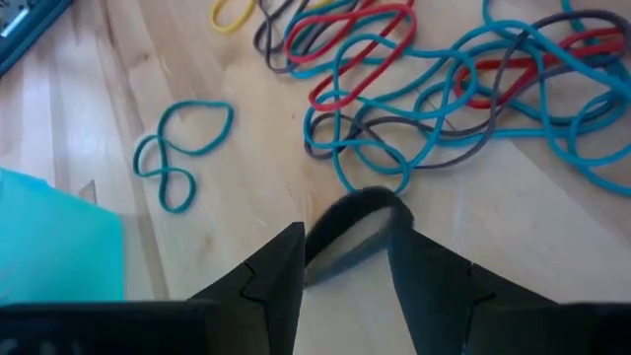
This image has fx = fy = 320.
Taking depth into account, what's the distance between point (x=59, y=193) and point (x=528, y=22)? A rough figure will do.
About 25 cm apart.
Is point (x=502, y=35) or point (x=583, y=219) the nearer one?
Looks like point (x=583, y=219).
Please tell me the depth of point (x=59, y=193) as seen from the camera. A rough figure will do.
That's 17 cm.
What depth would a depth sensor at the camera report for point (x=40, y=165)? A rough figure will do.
About 28 cm from the camera.
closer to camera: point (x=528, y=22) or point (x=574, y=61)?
Pretty sure it's point (x=574, y=61).
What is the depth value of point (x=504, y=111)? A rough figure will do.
Looks like 13 cm.
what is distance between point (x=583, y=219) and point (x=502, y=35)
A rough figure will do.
My estimate is 8 cm.
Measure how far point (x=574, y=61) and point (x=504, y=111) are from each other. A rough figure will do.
Straight line: 3 cm.
